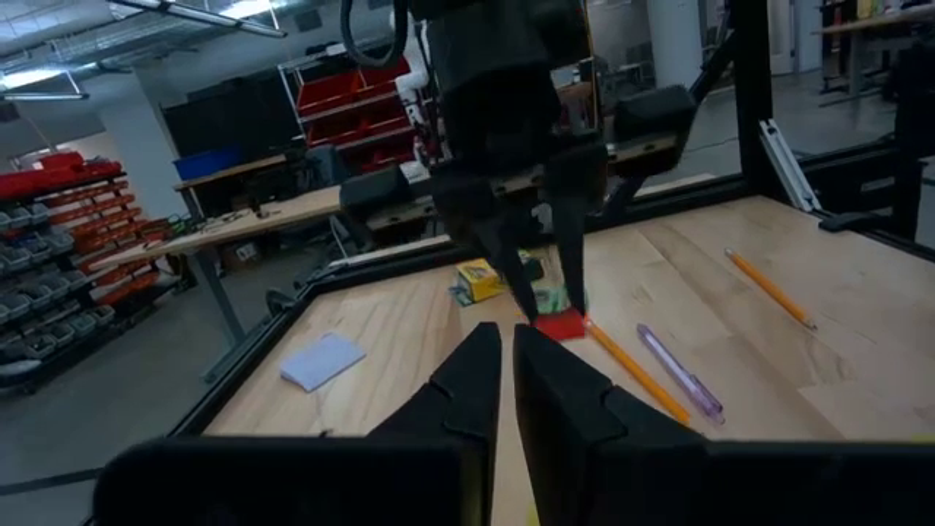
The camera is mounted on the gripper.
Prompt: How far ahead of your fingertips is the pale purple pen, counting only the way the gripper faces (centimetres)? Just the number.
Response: 21.8

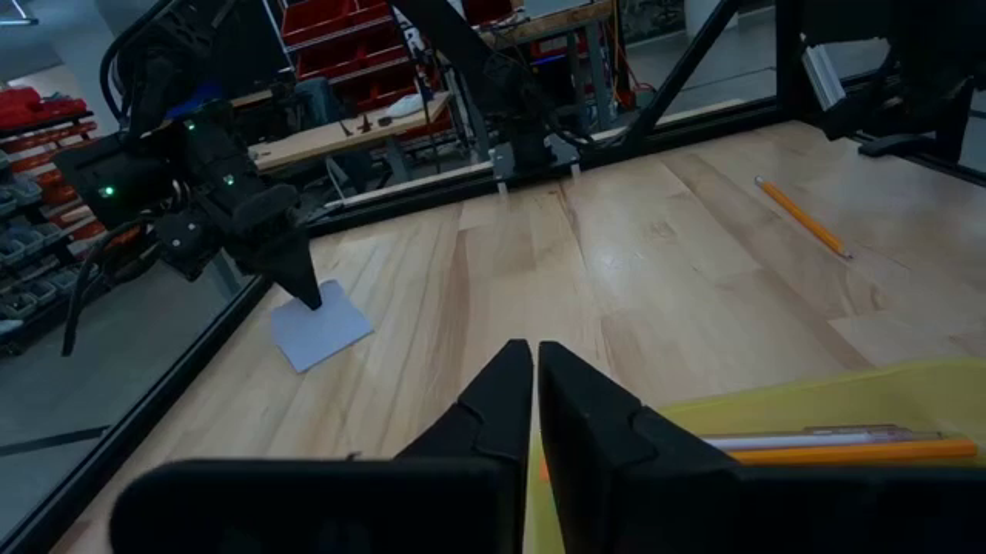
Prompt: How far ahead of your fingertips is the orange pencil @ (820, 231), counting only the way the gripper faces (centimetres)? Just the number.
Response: 31.0

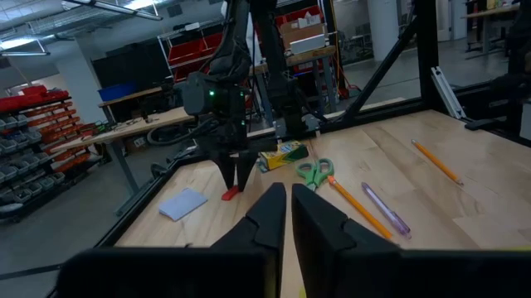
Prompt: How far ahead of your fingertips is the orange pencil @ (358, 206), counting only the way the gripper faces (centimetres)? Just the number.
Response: 25.1

